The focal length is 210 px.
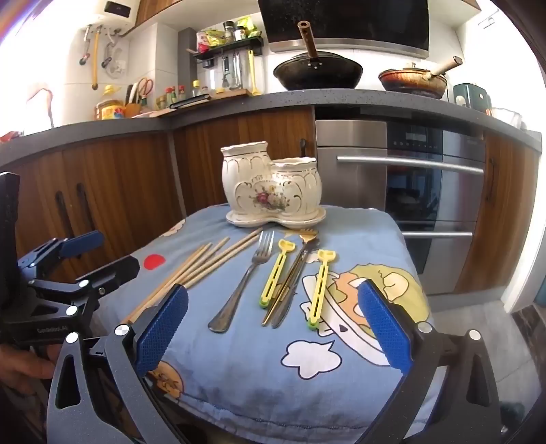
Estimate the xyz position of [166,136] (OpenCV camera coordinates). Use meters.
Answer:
(-0.361, -0.302, 0.597)

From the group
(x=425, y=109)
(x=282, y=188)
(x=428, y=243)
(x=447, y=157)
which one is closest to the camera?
(x=282, y=188)

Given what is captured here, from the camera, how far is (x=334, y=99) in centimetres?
44.8

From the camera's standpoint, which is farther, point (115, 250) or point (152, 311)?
point (115, 250)

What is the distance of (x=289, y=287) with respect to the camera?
8.82 inches

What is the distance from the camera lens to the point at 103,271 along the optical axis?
10.5 cm

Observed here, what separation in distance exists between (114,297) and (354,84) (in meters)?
0.928

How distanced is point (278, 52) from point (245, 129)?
75.2 cm

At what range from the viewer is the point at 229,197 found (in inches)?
14.27

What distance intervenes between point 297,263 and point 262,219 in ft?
0.424

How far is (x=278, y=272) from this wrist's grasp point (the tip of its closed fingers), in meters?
0.118

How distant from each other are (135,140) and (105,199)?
19.3cm

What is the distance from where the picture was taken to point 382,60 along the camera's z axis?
0.753 meters

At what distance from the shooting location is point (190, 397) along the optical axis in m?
0.110

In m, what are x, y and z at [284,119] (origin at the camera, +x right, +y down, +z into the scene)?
(0.031, -0.293, 0.525)

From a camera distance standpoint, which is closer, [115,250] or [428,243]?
[115,250]

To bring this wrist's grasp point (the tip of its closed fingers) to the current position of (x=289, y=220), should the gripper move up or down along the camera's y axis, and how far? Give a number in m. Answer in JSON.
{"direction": "up", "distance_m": 0.046}

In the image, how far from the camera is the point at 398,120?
18.21 inches

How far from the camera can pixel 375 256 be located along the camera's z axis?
0.260 m

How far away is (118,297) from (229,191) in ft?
0.807

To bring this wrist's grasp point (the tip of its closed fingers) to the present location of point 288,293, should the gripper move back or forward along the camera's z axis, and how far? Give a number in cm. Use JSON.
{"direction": "forward", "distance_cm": 8.7}

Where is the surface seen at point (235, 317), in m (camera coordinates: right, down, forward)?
(-0.036, 0.088, 0.188)

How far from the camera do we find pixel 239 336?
166mm

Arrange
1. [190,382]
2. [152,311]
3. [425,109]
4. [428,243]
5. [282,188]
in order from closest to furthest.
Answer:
[152,311] → [190,382] → [282,188] → [425,109] → [428,243]

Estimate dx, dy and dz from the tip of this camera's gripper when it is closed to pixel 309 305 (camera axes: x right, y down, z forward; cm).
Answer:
(3.5, 4.2, 6.7)

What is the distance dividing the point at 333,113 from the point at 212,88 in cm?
88.8
